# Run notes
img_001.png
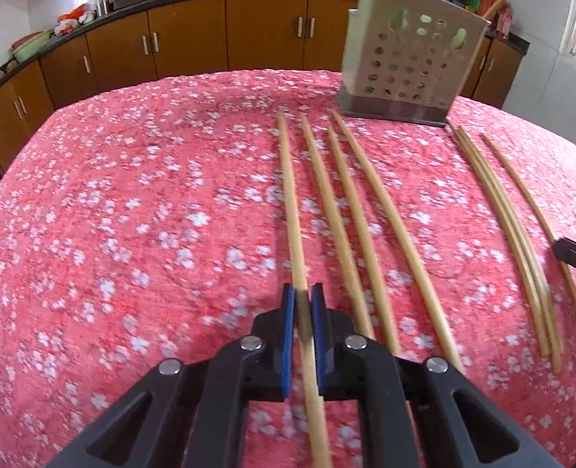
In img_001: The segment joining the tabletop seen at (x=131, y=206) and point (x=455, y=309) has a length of 22.0 centimeters.
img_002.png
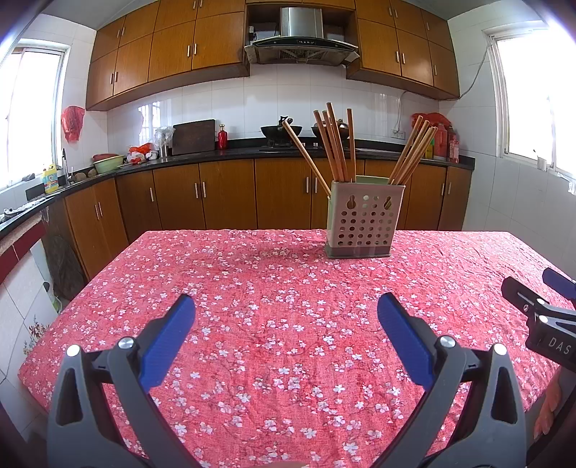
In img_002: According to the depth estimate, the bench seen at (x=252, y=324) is 25.6 centimeters from the camera.
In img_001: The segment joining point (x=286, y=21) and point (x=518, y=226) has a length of 128.2 centimeters.
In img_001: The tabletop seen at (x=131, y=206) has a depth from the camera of 16.3 centimeters.
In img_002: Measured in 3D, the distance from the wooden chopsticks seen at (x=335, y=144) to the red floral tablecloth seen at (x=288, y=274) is 21.6 centimeters.
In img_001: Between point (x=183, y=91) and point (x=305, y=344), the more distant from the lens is point (x=183, y=91).
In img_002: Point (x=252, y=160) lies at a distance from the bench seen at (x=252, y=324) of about 128.4 centimeters.
